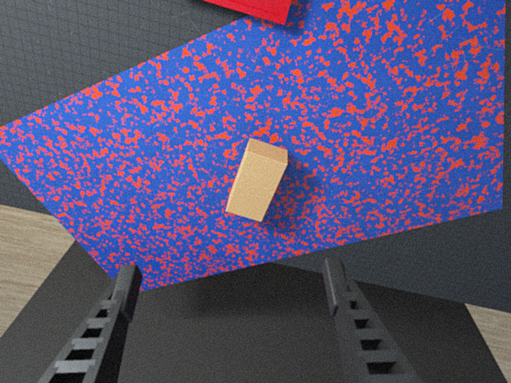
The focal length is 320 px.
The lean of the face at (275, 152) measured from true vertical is 0°.
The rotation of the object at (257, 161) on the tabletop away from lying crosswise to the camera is 72°.
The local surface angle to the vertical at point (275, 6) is 90°.
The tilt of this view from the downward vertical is 35°.
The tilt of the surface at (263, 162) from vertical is 89°.
